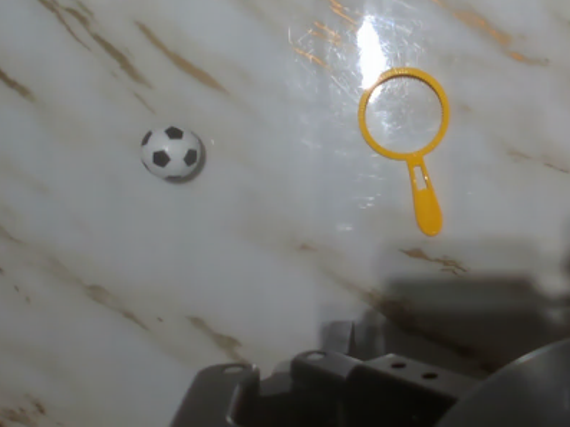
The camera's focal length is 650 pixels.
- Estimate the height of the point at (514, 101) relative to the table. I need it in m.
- 0.000 m
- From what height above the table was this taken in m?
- 0.427 m
